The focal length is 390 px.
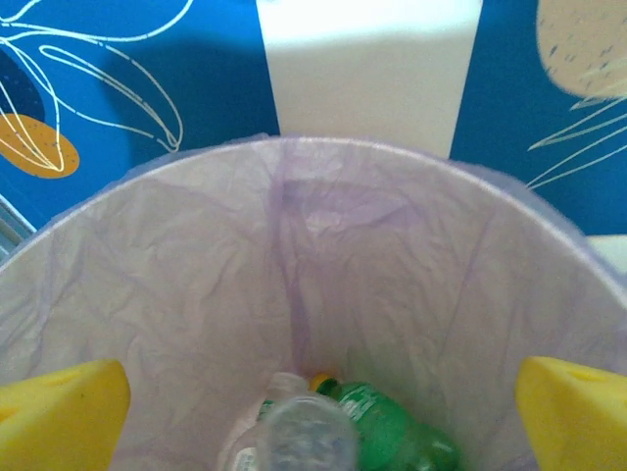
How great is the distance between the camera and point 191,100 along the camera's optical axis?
256 mm

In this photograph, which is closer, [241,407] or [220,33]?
[220,33]

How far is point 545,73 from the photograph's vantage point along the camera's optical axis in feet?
0.78

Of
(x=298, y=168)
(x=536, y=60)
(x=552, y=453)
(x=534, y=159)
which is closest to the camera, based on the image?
(x=552, y=453)

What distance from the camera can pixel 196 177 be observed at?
0.671ft

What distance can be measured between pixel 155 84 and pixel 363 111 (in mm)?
138

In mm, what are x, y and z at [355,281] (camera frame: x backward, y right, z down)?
(-269, 29, 32)

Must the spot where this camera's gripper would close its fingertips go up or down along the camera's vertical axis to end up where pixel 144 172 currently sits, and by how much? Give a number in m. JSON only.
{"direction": "up", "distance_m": 0.067}

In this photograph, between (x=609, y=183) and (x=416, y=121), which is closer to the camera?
(x=416, y=121)

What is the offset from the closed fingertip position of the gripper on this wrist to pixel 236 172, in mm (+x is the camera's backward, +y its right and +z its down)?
(-115, -43, -69)

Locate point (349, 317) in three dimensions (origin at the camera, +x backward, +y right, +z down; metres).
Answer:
(-0.304, 0.028, 0.065)

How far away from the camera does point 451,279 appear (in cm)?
21.2

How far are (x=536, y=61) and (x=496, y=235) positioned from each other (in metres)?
0.13

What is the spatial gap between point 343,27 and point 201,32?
0.08 metres

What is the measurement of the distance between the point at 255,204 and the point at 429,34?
0.462 ft

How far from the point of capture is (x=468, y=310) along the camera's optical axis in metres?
0.21

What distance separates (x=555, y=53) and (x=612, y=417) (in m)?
0.23

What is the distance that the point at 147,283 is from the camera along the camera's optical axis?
0.23 metres

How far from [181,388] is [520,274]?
245mm

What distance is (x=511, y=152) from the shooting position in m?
0.28

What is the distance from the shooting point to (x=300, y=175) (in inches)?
8.33

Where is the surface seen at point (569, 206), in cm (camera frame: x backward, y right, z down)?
(-32.3, 21.6, -2.4)

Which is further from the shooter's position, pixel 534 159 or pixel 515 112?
pixel 534 159

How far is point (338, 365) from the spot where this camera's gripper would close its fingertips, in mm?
284

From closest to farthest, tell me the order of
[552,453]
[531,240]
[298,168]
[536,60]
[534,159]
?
1. [552,453]
2. [531,240]
3. [298,168]
4. [536,60]
5. [534,159]

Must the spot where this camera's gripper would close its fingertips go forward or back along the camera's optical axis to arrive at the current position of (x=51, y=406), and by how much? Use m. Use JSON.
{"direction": "back", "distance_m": 0.023}

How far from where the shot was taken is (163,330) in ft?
0.83
